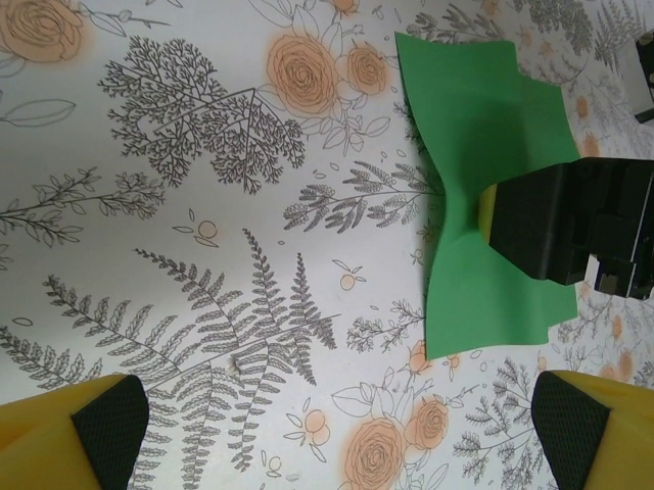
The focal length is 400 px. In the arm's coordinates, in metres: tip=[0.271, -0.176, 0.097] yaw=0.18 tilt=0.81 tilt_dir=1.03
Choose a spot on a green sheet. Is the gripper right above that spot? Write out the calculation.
Green sheet: at (492, 123)
Going straight down, the gripper lands at: (222, 352)
Gap right in the picture ≈ 0.174 m
Gap up in the picture ≈ 0.133 m
Picture right, in the arm's axes = (cos(yaw), sin(yaw)) = (cos(0.18), sin(0.18)) = (0.984, 0.179)
Picture up, in the arm's axes = (-sin(yaw), cos(yaw)) = (-0.179, 0.984)
Move = gap right × picture right + gap up × picture up = 0.174 × (0.984, 0.179) + 0.133 × (-0.179, 0.984) = (0.147, 0.162) m
Target = tip + move = (0.271, -0.176) + (0.147, 0.162) = (0.418, -0.014) m
Distance to move = √(0.147² + 0.162²) = 0.219 m
Lined up (within 0.02 m)? 0.219 ≥ 0.02, so no
